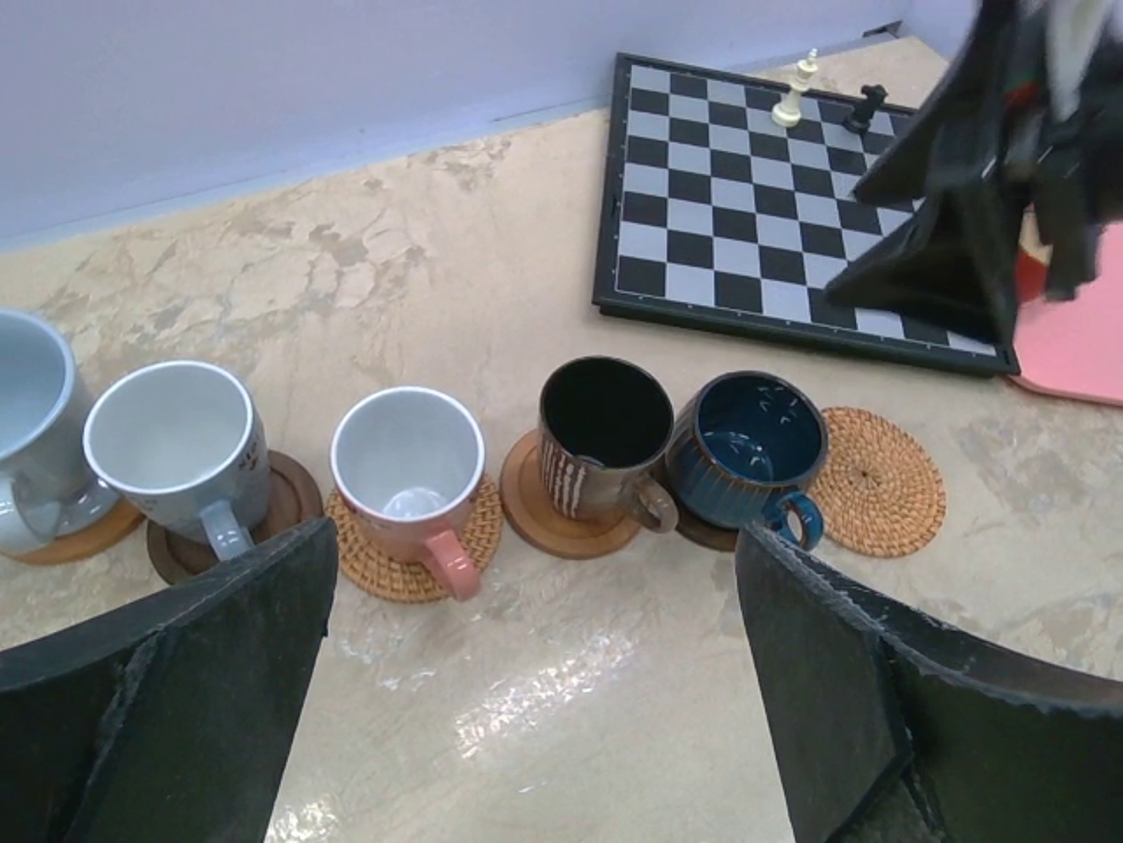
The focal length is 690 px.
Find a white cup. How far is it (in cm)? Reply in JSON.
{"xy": [172, 438], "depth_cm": 33.0}
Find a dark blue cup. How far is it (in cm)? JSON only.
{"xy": [746, 452], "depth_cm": 43.0}
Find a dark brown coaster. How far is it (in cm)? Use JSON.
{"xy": [564, 536], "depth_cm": 39.2}
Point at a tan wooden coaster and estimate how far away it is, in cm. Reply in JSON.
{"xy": [879, 496], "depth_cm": 43.7}
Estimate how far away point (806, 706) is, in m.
0.106
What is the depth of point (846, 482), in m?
0.439
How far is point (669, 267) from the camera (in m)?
0.495
